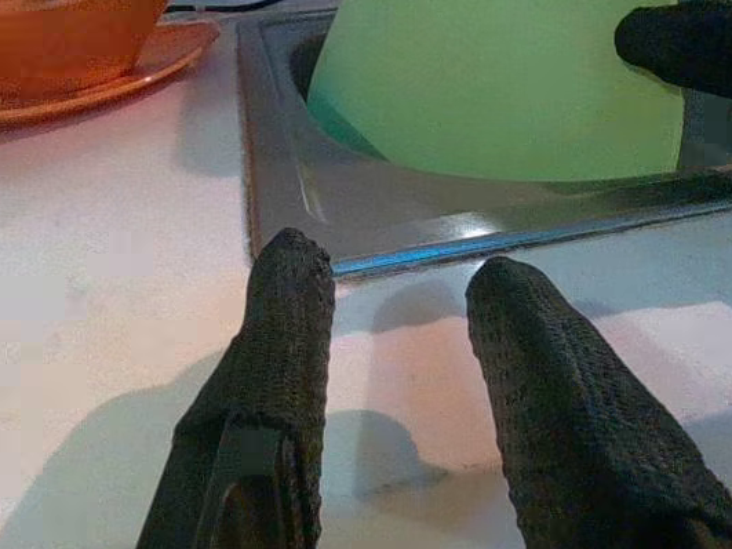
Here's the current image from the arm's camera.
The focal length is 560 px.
- How far away from the viewer does the surface at 615,87 sit? Answer in mm. Roughly is fine. Just the number.
= 198
- What is the Euclidean distance between the surface at 615,87 and the surface at 691,286? Answer in mm. Roughly is fine. Just the number.
= 83
- How much more distant from the viewpoint is the surface at 691,286 than the surface at 451,530? Answer in mm. Roughly is fine. Just the number.
= 50
- what is distance of the surface at 357,410 to the camera
Answer in mm. Roughly is fine. Just the number.
= 123
- Give me the depth of the surface at 37,72. Answer in mm. Roughly is fine. Just the number.
= 315
- How far does the surface at 430,153 lie from the point of view of this shot? Answer in mm. Roughly is fine. Just the number.
= 237
- Depth of the surface at 709,362 from the viewer? Answer in mm. Roughly is fine. Just the number.
= 133
